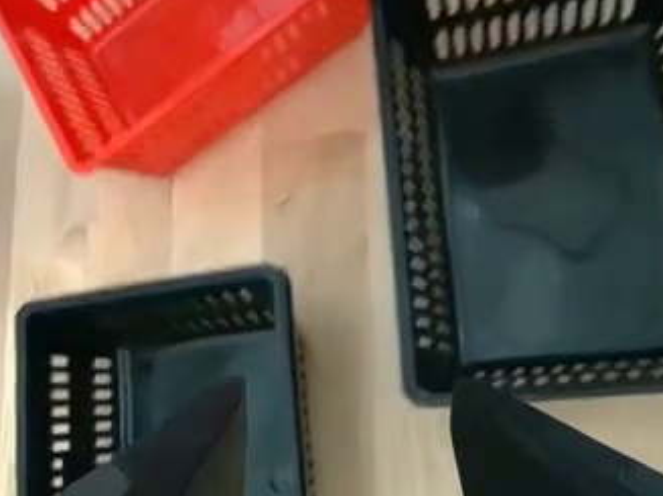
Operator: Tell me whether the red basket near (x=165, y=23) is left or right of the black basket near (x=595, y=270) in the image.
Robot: Left
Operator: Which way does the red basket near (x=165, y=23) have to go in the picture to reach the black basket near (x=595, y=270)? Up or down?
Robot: Down
